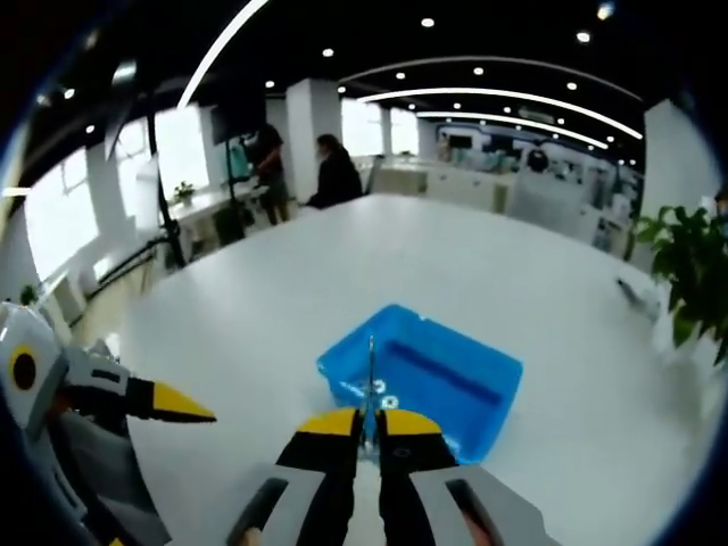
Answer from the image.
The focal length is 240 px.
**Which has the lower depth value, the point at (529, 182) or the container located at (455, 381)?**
The container located at (455, 381).

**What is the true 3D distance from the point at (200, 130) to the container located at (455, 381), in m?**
4.18 m.

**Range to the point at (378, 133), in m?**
4.41 m.

